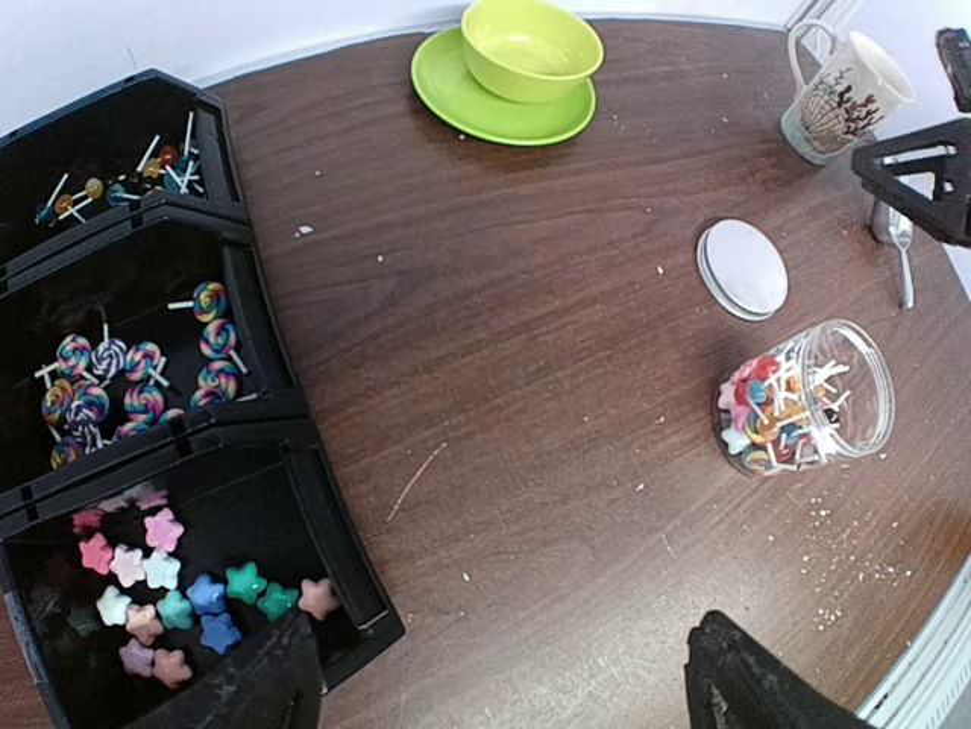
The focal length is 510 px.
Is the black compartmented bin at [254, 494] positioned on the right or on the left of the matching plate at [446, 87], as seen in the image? left
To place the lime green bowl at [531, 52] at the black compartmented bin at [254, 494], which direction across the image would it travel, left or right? left
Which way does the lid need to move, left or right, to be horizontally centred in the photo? left
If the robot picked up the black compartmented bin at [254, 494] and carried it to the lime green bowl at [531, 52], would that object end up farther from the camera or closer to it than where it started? farther
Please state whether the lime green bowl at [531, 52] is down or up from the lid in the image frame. up
